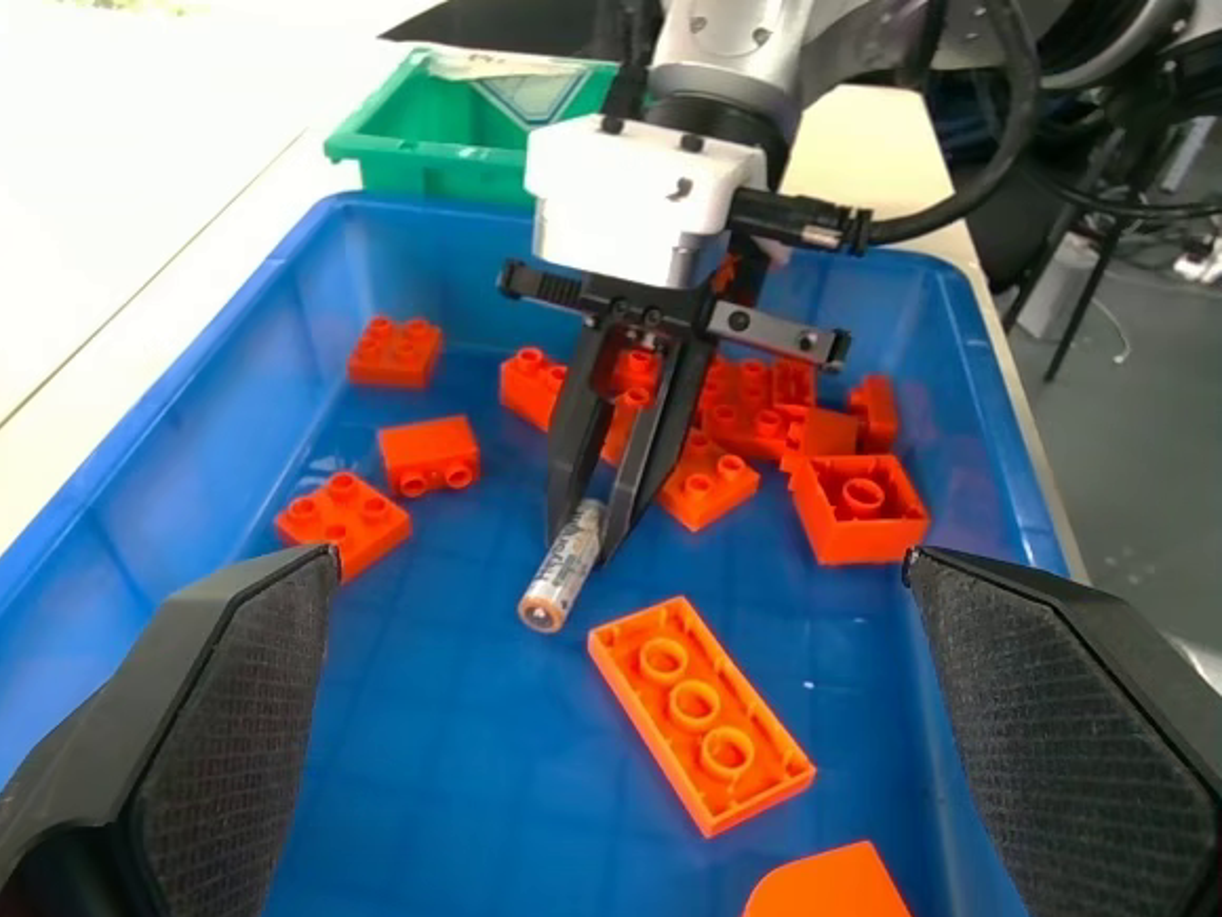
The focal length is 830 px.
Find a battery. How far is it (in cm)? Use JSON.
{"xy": [544, 606], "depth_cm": 22.3}
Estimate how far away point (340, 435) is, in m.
0.291
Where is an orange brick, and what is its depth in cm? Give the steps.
Location: (708, 728)
Endpoints: (639, 611), (764, 811)
Size in the image = √((764 − 639)² + (811 − 611)²) = 236 px
Actual size ≈ 5.8 cm
Distance from the camera = focal length × actual size / size in the image = 830 × 5.8 / 236 = 20.4 cm
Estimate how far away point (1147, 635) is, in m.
0.070
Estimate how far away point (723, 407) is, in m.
0.284
